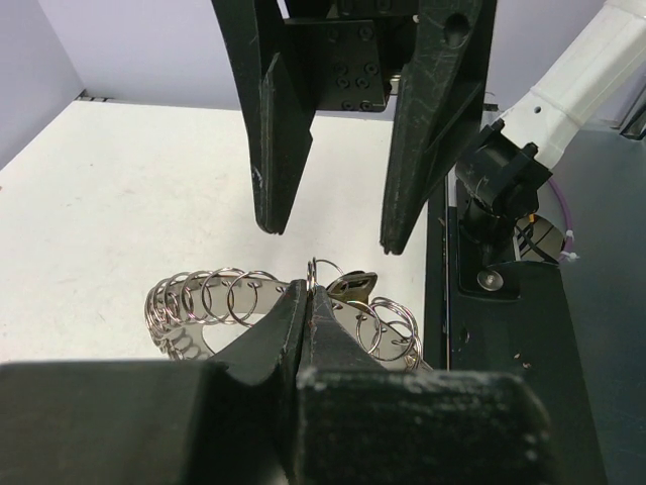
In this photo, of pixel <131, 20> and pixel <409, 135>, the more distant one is pixel <131, 20>.
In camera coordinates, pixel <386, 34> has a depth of 16.2 centimeters.
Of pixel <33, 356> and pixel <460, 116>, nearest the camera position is pixel <460, 116>.
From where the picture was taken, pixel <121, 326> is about 46.3 centimeters away.
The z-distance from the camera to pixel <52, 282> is 50.7 centimeters.
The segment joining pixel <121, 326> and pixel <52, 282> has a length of 13.0 centimeters.
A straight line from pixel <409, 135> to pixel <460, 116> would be 2.3 centimeters long.
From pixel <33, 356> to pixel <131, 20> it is 58.2 centimeters.
